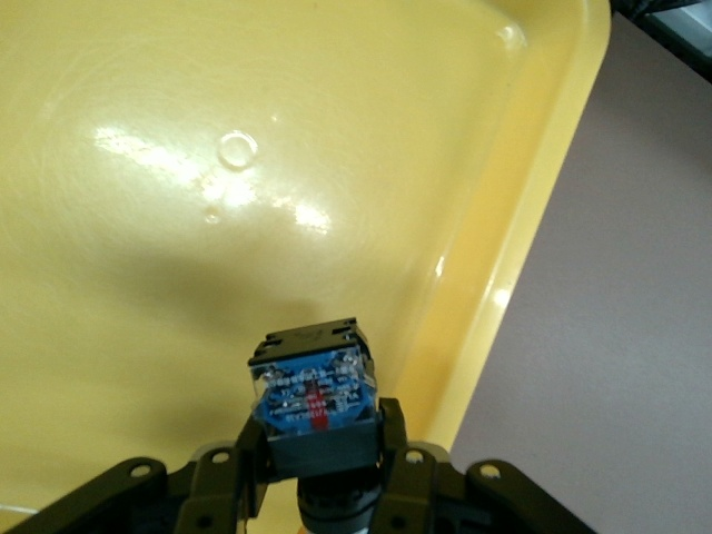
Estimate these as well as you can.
Quick one: depth of the button at 315,403 in millimeters? 132mm
Quick one: depth of the point at 274,516 in millimeters? 203mm
Quick one: depth of the point at 417,180 in millimeters? 207mm
Quick one: depth of the point at 176,209 in millimeters? 179mm
Quick one: depth of the point at 689,136 in millimeters? 253mm
